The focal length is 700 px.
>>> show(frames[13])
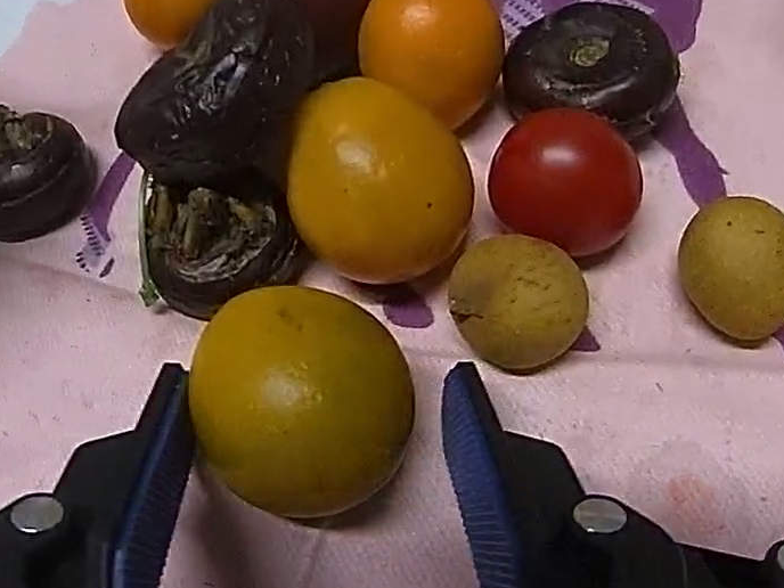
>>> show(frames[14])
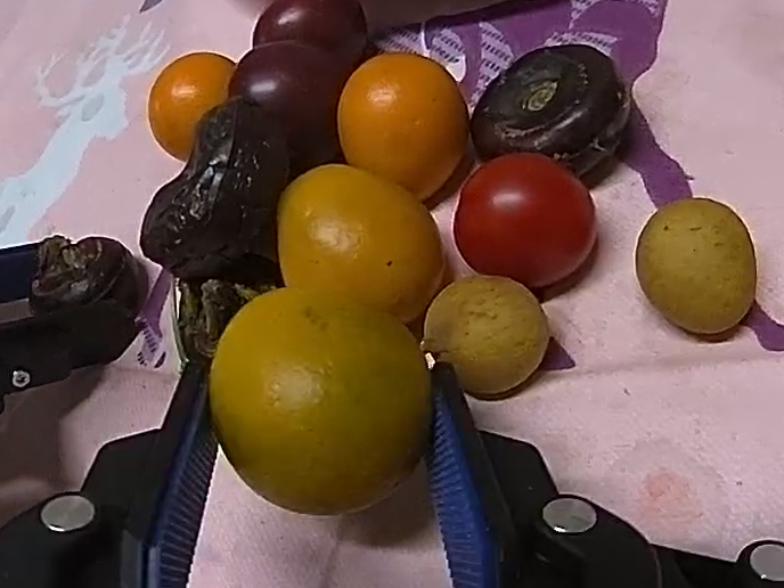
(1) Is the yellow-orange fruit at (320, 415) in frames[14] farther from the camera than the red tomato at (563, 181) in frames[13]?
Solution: no
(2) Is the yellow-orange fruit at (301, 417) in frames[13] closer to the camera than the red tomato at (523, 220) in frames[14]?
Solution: yes
